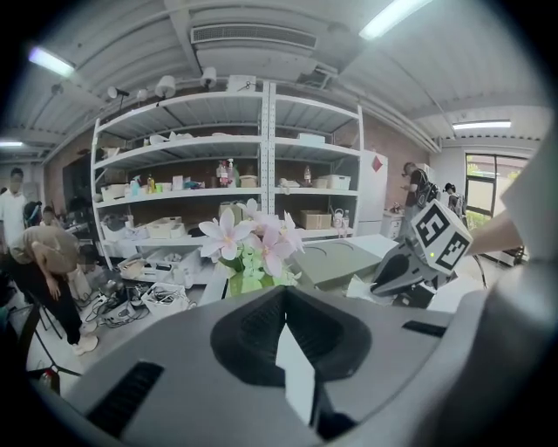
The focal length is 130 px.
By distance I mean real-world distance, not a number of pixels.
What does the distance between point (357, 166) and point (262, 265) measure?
5.075ft

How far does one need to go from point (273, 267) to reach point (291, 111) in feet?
5.048

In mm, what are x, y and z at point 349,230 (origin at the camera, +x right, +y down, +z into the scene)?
(752, 85, 1353)

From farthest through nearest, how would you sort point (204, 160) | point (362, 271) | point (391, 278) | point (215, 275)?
point (204, 160) → point (215, 275) → point (362, 271) → point (391, 278)

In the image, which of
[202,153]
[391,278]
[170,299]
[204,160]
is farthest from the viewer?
[204,160]

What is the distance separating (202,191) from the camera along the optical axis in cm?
94.1

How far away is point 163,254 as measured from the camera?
42.24 inches

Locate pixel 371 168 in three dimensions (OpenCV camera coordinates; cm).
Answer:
(104.8, -63.5, 127.6)

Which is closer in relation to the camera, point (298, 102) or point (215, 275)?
point (215, 275)

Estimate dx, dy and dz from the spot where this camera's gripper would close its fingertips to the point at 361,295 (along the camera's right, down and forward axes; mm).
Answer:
(156, 94, 114)

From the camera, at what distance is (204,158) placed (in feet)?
4.387

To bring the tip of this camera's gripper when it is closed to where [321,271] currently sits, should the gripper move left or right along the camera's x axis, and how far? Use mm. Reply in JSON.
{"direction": "right", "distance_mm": 83}

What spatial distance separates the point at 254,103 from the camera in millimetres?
950

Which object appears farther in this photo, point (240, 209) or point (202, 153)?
point (202, 153)

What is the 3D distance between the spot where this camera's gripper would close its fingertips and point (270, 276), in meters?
0.076

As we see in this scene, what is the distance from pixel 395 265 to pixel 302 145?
111.0 cm

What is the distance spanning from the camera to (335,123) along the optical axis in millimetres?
1290

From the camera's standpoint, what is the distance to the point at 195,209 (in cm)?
149.2

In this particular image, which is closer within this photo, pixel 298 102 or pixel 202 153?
pixel 298 102

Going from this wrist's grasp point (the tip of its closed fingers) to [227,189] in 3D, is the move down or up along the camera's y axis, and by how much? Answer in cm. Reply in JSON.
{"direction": "up", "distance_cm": 32.5}

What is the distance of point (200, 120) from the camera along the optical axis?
114.7cm

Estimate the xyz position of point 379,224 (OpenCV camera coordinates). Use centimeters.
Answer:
(132.2, 2.1, 152.2)

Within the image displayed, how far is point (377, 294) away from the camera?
0.651 feet

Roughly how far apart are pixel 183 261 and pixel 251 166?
125.5cm

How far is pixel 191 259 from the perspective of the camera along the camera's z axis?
1.049 metres

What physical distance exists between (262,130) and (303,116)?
65.6 cm

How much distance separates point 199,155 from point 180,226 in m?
0.829
